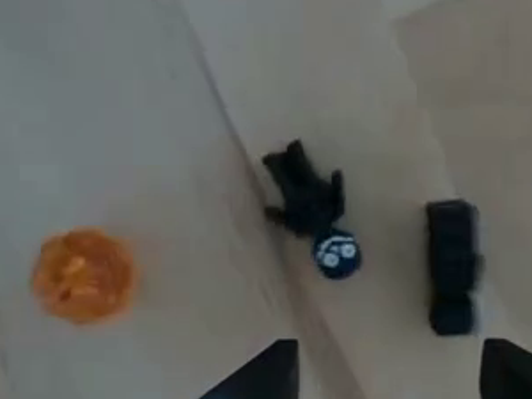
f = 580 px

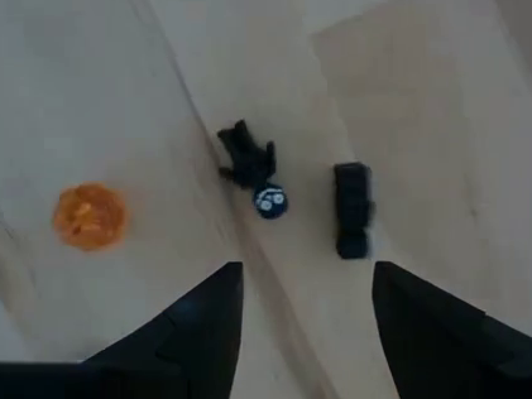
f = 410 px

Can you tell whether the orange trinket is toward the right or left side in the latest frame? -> Left
